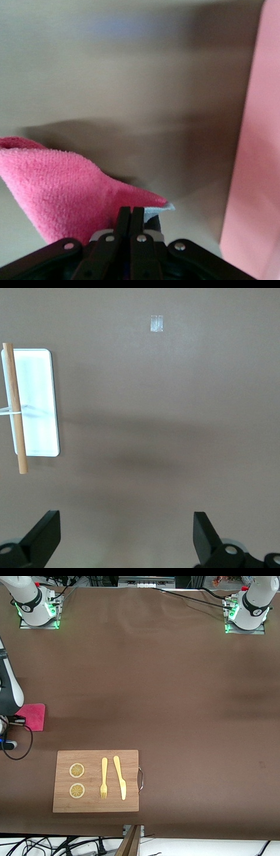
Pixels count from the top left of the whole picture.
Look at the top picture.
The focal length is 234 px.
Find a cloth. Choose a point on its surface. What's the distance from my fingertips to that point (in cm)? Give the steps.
Where the fingertips would meet: pixel (132, 221), depth ≈ 16.4 cm
Cloth: pixel (56, 192), depth ≈ 15.8 cm
Ahead = object depth - fingertip depth = 15.8 - 16.4 = -0.6 cm
Right of the fingertips ≈ -5.1 cm
Down from the fingertips ≈ -2.1 cm
Straight-line distance = √(ahead² + right² + down²) = √((-0.6)² + (-5.1)² + (-2.1)²) = 5.5 cm
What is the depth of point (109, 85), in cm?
17.9
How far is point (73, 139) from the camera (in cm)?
19.8
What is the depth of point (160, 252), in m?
0.11
